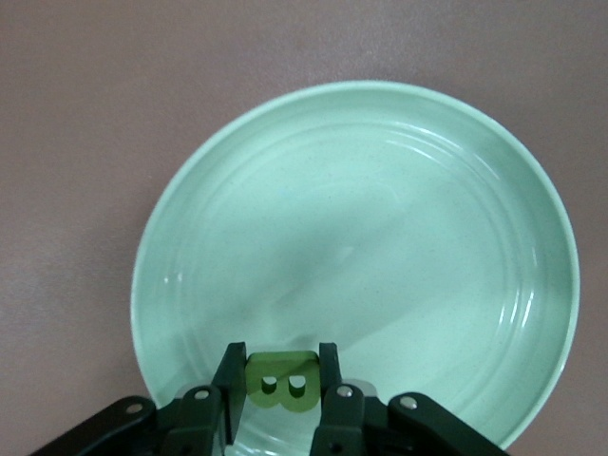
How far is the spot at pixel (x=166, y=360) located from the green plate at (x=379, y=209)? About 12.1 centimeters, straight-line.
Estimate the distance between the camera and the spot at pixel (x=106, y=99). That's 16.4 centimeters.
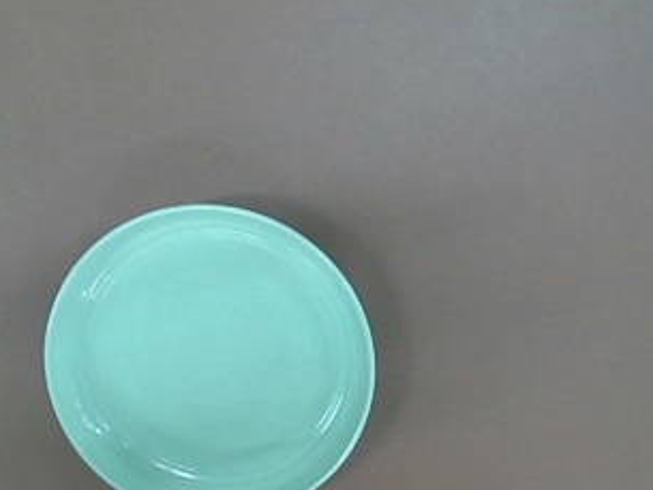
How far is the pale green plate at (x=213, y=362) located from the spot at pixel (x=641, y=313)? About 26.8 centimeters, straight-line.
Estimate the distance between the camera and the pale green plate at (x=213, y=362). That's 51.9 centimeters.
